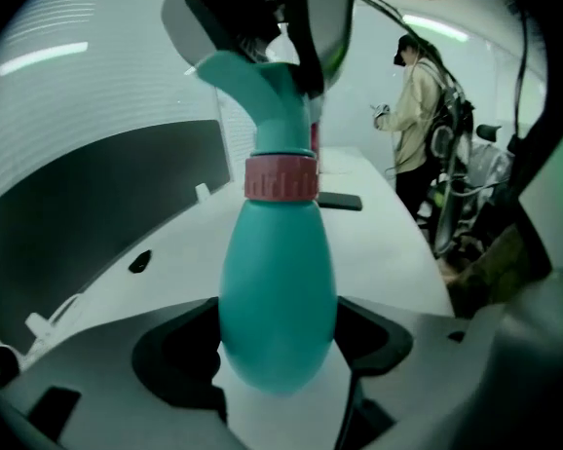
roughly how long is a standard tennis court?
A standard tennis court is about 23.8 m long.
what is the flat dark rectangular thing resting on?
It's on the white table.
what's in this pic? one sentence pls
A gripper is holding a teal bottle with a reddish collar over a white table, with a person standing in the background.
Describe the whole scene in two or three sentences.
A wide-angle view from a gripper shows a teal bottle with a reddish ring at its neck held between the jaws. A long white table stretches away behind it, with a flat dark object and a small black item on top. On the right, a person in a dark cap and a light top stands near a clutter of cables and equipment.
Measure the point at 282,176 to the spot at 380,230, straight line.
Approx. 27.0cm
